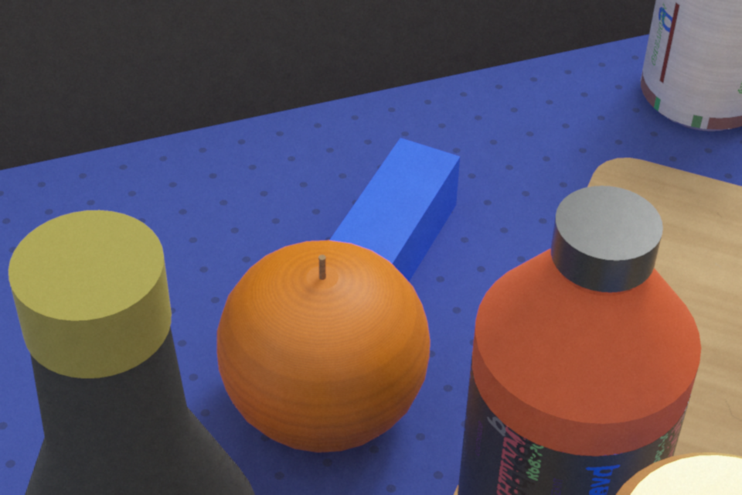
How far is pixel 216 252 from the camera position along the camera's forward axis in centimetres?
59.5

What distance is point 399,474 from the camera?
0.514 meters

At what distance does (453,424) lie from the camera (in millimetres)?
531

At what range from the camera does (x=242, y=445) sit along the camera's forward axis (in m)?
0.523

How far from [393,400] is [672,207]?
0.198m

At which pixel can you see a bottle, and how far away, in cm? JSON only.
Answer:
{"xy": [580, 358], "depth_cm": 39.3}

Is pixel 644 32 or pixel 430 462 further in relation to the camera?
pixel 644 32

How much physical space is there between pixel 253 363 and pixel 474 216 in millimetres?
168

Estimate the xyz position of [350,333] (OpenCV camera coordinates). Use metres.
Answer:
(-0.007, 0.030, 0.474)

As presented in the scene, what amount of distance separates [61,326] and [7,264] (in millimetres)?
342

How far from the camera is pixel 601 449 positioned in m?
0.405

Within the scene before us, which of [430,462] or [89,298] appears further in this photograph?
[430,462]

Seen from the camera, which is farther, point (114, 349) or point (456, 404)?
point (456, 404)

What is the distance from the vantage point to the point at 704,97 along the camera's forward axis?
0.636 metres

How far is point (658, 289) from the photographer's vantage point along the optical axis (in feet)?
1.312

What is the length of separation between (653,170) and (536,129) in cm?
5.9

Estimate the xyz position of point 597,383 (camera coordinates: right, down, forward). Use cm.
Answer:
(6.5, 3.9, 39.4)

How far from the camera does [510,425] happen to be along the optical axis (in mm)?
413
